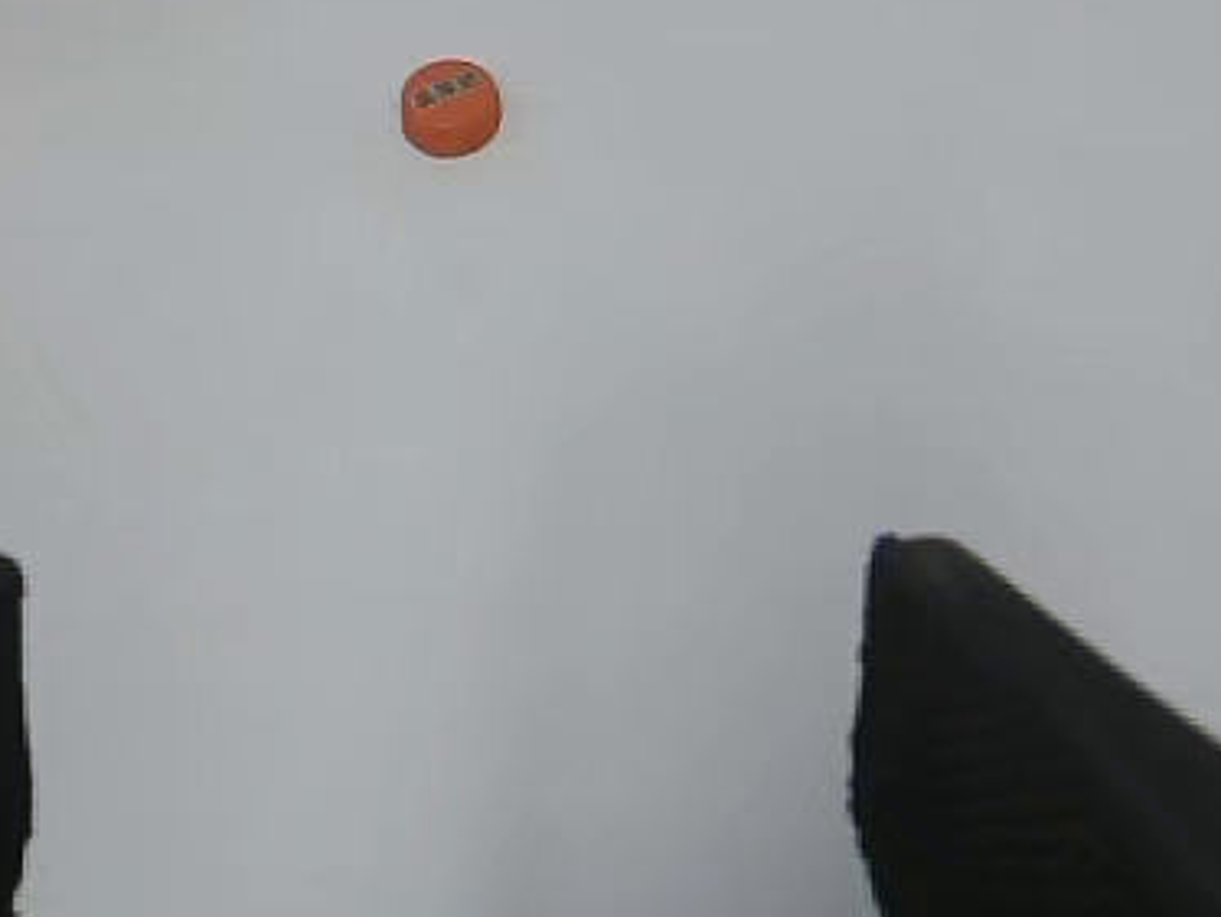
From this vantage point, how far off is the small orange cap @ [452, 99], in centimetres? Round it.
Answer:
46
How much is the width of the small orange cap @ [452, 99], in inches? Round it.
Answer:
1
